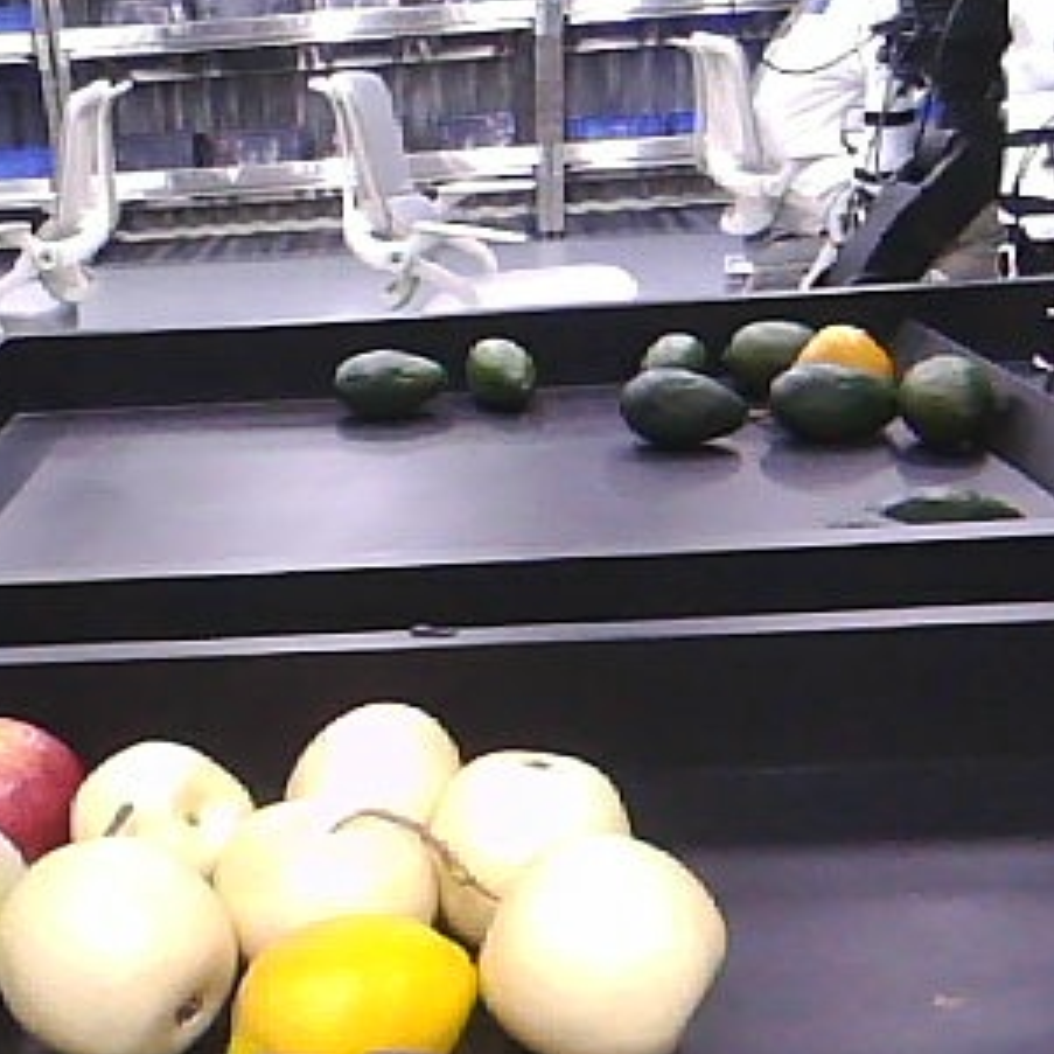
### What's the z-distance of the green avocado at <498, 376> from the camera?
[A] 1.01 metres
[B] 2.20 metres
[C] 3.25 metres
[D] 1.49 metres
D

